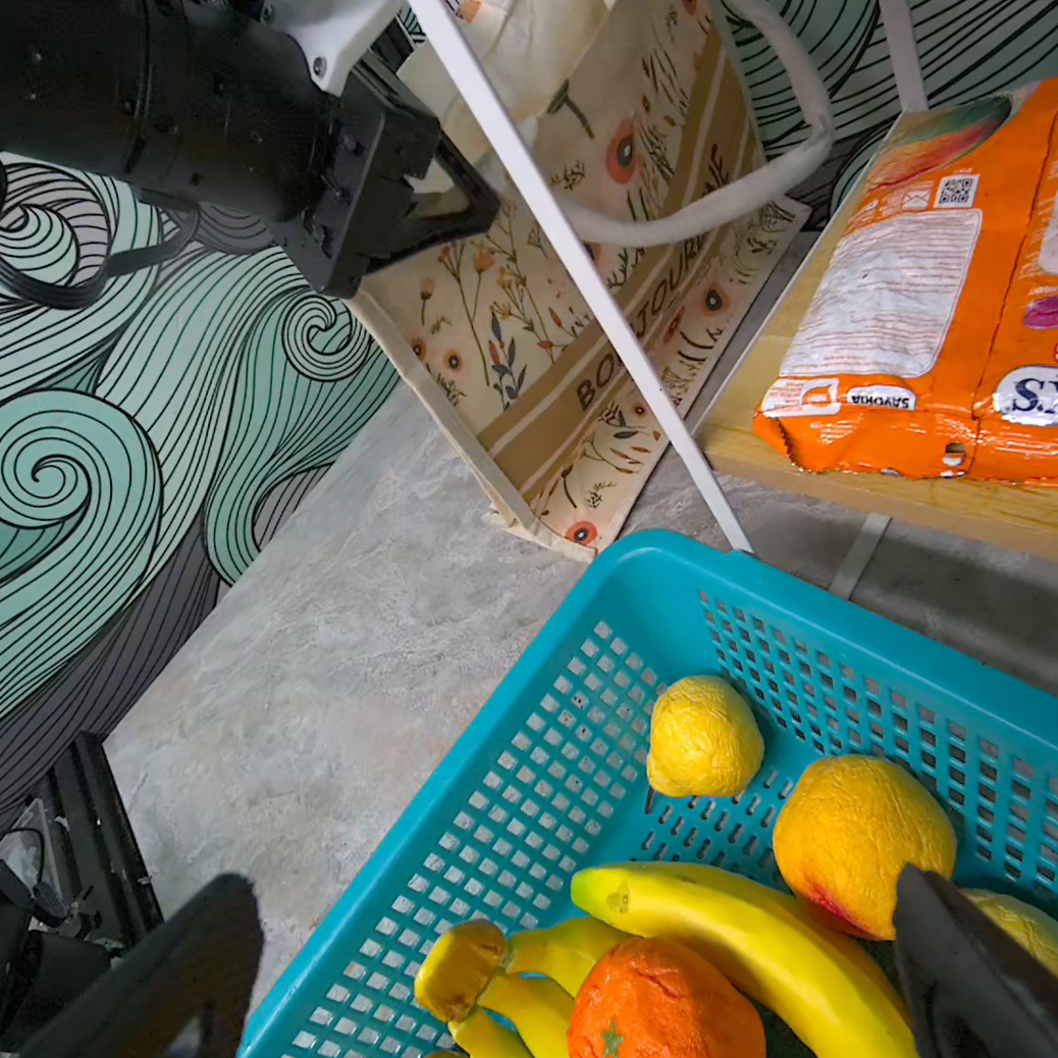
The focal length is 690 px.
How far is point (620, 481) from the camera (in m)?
0.518
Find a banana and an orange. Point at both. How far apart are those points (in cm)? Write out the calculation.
Banana: at (755, 932), depth ~ 25.5 cm
Orange: at (667, 1034), depth ~ 22.3 cm
Offset across the image ~ 4.0 cm
Depth offset = 25.5 - 22.3 = 3.2 cm
Straight-line distance = sqrt(offset across the image**2 + depth offset**2) = sqrt(4.0**2 + 3.2**2) = 5.1 cm
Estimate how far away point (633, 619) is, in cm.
34.9
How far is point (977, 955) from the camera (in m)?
0.071
